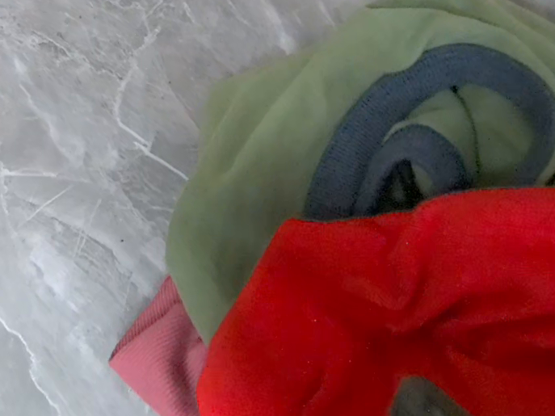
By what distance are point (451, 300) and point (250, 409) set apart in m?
0.073

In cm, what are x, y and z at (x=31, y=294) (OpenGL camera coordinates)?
(-11.8, -4.1, -25.5)

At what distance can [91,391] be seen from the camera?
0.254 meters

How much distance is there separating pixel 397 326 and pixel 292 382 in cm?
3.8

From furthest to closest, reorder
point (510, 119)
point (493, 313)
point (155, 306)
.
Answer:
point (155, 306) > point (510, 119) > point (493, 313)

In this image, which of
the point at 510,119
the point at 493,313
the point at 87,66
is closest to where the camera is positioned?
the point at 493,313

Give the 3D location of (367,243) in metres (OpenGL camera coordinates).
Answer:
(0.025, -0.009, -0.193)

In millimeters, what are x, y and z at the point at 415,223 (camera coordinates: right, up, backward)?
(39, -3, -189)

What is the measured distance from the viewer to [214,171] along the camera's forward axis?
21.2 cm

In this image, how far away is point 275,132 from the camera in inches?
8.20

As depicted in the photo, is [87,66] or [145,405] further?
[87,66]

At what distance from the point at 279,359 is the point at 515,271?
0.073 m

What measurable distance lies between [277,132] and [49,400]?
0.509 ft

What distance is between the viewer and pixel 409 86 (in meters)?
0.219

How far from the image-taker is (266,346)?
19.8cm

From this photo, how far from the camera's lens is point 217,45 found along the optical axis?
30.3cm

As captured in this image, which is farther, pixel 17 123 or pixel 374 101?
pixel 17 123

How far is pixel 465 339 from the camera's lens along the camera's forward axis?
0.600 ft

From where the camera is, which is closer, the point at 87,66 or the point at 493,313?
the point at 493,313

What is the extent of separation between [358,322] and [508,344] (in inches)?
1.54

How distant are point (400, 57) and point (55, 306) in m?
0.183

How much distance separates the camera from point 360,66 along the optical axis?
212mm

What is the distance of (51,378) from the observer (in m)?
0.251
